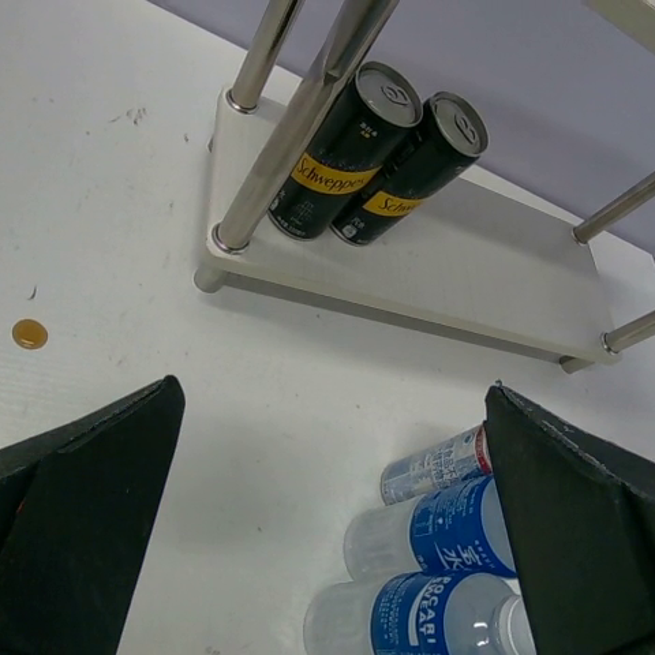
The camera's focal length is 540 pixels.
**I need the approach-axis distance from the fingertips to the shelf leg at <362, 19>. Measure in cm.**
Roughly 20.2 cm ahead of the tips.

**How much lateral travel brings the tool tip in line with the bottle at <416, 613>, in cm?**
About 4.1 cm right.

